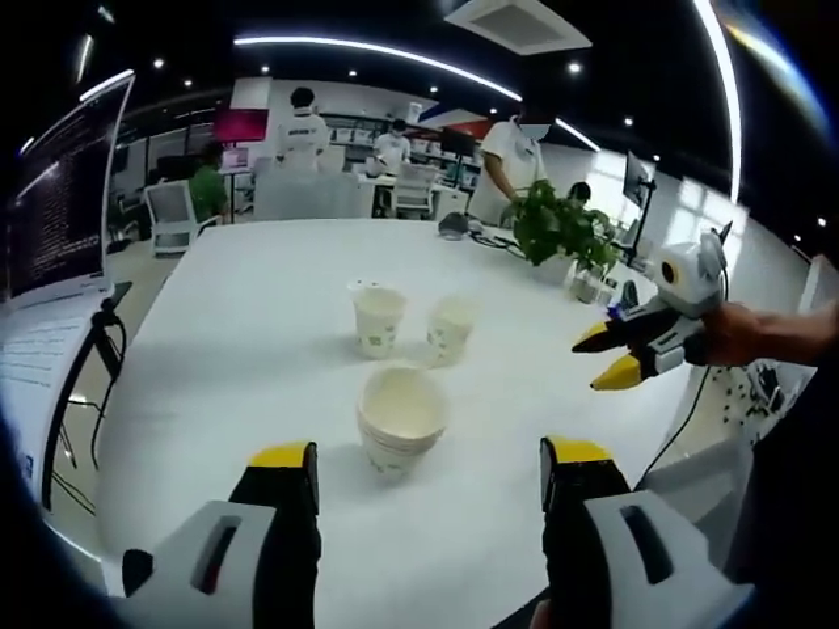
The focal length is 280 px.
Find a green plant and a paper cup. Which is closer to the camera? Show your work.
Green plant: at (552, 226), depth ≈ 70.2 cm
Paper cup: at (380, 307), depth ≈ 38.9 cm
Compare the depths: 38.9 < 70.2
Closer to the camera: paper cup
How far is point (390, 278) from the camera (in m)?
0.656
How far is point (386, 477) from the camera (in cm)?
25.1
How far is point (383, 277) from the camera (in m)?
0.655
